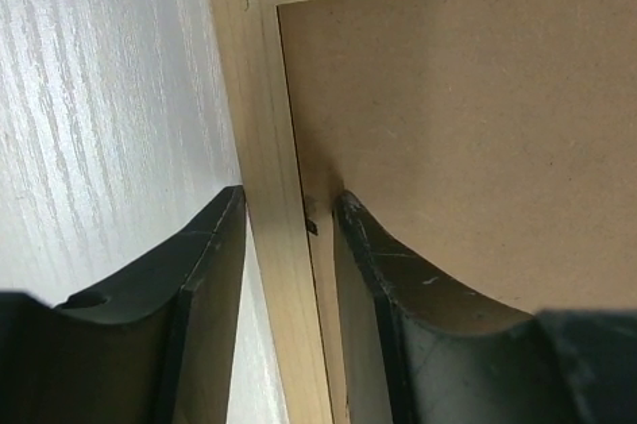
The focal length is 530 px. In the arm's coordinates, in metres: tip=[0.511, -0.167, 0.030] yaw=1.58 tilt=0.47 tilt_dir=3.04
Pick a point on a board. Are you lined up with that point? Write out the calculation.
Board: at (491, 123)
Where the gripper would land: (285, 205)
Offset right in the image ~ 0.055 m
Offset up in the image ~ 0.023 m
Image right, in the arm's axes = (cos(yaw), sin(yaw)) = (cos(1.58), sin(1.58)) = (-0.009, 1.000)
Image up, in the arm's axes = (-sin(yaw), cos(yaw)) = (-1.000, -0.009)
Move = offset right * image right + offset up * image up = 0.055 * (-0.009, 1.000) + 0.023 * (-1.000, -0.009) = (-0.023, 0.055) m
New position = tip + move = (0.511, -0.167) + (-0.023, 0.055) = (0.488, -0.112) m
Length of the move = sqrt((-0.023)**2 + 0.055**2) = 0.060 m
Lined up (within 0.02 m)? 0.060 >= 0.02, so no
